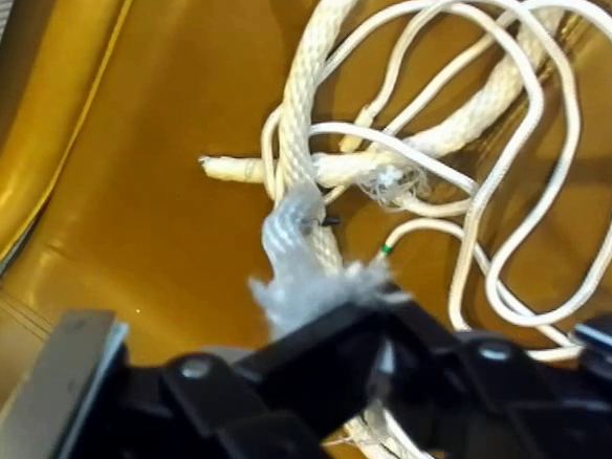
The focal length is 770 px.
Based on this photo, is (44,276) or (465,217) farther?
(44,276)

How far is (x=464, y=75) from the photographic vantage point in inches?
16.69

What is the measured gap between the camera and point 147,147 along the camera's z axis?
49.1cm

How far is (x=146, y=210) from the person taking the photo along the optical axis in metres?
0.505

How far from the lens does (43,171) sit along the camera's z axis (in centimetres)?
51.7

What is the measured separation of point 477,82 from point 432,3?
48 mm

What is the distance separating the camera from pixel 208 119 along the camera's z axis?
473 mm

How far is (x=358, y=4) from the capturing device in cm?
42.7

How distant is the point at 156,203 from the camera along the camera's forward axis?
1.644ft

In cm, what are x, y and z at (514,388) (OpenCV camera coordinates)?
(3.2, 2.5, 12.4)

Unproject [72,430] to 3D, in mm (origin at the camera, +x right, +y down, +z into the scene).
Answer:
(-33, 29, 106)

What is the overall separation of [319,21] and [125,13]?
0.126 metres

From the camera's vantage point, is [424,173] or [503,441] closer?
[503,441]

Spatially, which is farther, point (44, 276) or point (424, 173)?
point (44, 276)

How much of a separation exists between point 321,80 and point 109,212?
17.5cm

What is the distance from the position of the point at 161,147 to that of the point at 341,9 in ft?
0.475

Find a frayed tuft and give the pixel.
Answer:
(313,293)

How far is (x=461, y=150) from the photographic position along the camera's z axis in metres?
0.437
